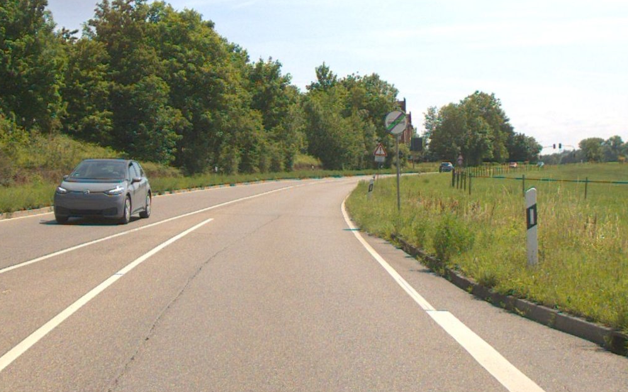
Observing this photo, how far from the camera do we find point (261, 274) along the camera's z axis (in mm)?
14171

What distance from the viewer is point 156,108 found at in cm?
6723

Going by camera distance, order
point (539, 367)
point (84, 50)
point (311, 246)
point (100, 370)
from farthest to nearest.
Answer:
point (84, 50) → point (311, 246) → point (539, 367) → point (100, 370)

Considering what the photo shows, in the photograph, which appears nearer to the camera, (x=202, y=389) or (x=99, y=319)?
(x=202, y=389)

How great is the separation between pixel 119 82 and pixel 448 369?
64147mm

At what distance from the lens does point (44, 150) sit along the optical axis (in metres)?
48.8

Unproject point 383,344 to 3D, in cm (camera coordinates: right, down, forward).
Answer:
(59, 122, 887)

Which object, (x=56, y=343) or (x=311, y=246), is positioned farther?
(x=311, y=246)

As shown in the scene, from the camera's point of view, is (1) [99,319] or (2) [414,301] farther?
(2) [414,301]

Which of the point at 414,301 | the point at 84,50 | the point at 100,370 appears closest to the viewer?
the point at 100,370

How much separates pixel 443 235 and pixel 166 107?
192 ft

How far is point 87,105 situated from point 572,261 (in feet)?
180

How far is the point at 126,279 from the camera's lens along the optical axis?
1325cm

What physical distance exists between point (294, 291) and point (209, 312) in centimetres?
206

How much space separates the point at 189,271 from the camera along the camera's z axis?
14.4 m

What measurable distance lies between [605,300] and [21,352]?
5.48 metres

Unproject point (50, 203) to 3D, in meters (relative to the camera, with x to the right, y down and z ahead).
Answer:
(-7.83, 0.22, 29.85)

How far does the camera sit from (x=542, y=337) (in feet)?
30.8

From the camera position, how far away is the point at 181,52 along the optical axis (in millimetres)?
72644

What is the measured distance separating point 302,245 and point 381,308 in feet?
28.2

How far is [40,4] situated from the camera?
5449 cm

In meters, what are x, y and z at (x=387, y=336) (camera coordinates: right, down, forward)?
(0.66, 1.21, 9.30)

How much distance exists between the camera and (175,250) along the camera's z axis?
17846 mm
